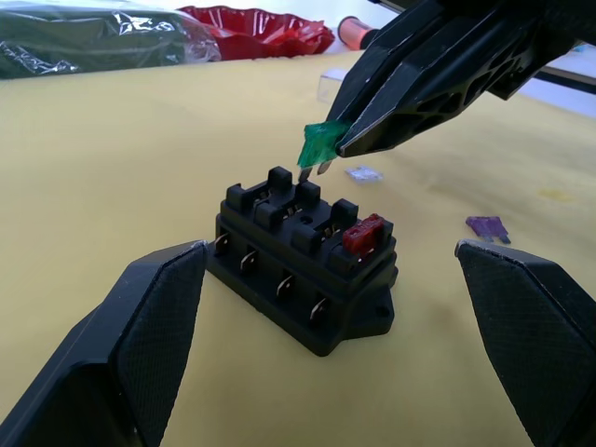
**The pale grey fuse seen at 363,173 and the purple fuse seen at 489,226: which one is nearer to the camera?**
The purple fuse

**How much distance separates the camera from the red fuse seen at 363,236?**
Roughly 0.124 m

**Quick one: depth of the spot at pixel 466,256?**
Roughly 0.096 m

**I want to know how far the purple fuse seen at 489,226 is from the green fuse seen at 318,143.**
Roughly 0.138 m

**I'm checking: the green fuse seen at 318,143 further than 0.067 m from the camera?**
Yep

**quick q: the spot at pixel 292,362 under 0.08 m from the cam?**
Nope

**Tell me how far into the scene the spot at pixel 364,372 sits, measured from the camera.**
Roughly 0.120 m

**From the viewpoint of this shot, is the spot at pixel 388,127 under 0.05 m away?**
Nope

